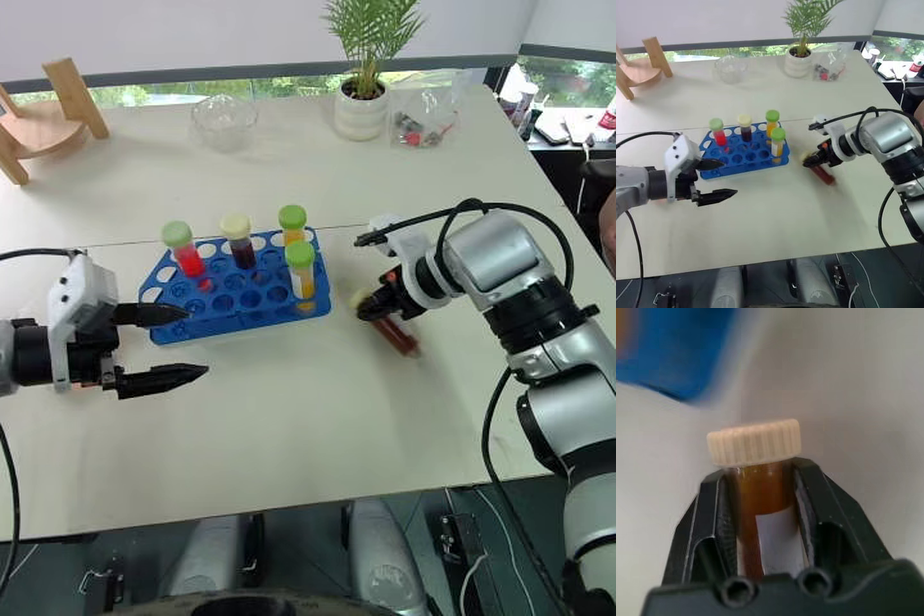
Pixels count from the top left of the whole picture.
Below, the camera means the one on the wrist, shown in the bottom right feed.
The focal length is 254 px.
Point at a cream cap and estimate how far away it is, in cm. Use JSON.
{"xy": [753, 442], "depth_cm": 8.3}
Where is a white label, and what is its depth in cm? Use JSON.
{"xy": [779, 539], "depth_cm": 8.7}
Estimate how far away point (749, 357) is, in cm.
11.1
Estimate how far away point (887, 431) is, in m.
0.101
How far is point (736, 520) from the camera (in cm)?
9.1
